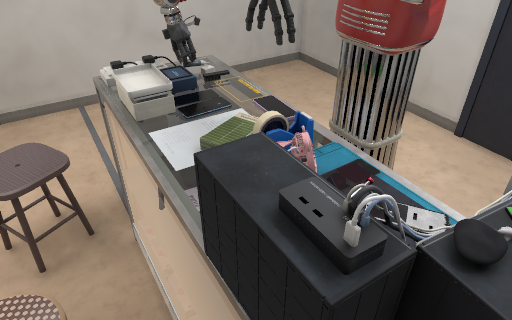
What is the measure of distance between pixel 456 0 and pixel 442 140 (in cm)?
93.4

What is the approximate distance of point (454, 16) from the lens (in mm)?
2462

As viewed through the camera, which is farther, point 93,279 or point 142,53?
point 142,53

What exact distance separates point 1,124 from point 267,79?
2.256 metres

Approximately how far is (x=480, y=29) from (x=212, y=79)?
196.6 centimetres

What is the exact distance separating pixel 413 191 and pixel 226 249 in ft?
1.550

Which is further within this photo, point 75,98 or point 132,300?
point 75,98

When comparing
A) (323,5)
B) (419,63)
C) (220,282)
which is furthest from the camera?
(323,5)

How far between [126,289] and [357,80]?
1.289 m

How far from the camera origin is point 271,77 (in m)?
3.606

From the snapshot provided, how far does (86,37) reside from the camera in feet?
9.346

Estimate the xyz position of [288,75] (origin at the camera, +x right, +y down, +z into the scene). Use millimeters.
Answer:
(323, -841, 3649)

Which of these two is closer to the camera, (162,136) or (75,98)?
(162,136)

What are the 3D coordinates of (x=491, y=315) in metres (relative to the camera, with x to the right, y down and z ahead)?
(0.214, 0.141, 0.334)

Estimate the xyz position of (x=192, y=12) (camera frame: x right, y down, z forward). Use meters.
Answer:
(-0.552, -1.282, 3.187)

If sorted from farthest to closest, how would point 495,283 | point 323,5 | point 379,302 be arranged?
point 323,5 > point 379,302 > point 495,283

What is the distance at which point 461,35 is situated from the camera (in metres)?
2.459

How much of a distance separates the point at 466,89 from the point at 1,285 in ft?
9.604

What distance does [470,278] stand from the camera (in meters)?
0.360

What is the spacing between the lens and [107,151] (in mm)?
2504

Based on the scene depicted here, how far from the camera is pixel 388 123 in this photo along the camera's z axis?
1.376 metres

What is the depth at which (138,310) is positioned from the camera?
4.952 ft

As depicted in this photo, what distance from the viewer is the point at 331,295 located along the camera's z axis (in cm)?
34.2
